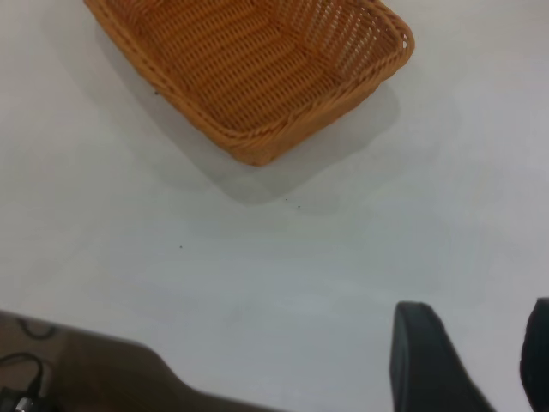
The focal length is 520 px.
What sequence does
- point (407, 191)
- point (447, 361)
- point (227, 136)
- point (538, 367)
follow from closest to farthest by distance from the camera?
point (447, 361) < point (538, 367) < point (227, 136) < point (407, 191)

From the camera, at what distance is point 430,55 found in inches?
21.54

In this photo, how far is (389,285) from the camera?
438mm

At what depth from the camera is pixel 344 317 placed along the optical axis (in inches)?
16.80

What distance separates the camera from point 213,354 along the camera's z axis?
16.35 inches

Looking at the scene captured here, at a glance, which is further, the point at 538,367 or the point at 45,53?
the point at 45,53

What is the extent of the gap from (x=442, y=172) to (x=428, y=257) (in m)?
0.087

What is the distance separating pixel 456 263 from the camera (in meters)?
0.445

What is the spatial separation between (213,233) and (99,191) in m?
0.114

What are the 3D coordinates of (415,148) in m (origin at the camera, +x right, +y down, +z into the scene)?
(0.138, -0.058, 0.497)

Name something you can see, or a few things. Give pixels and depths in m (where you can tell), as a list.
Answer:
- dark cable (35, 386)
- yellow basket (258, 73): 0.528 m

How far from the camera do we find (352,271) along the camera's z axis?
0.444 m

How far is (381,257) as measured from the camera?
17.68 inches

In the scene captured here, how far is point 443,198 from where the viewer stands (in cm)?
47.3

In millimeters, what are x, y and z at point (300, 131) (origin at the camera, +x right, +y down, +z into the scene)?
(26, -67, 442)

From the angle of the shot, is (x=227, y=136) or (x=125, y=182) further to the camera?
(x=125, y=182)

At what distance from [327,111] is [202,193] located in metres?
0.140

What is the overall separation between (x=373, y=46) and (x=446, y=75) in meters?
0.104
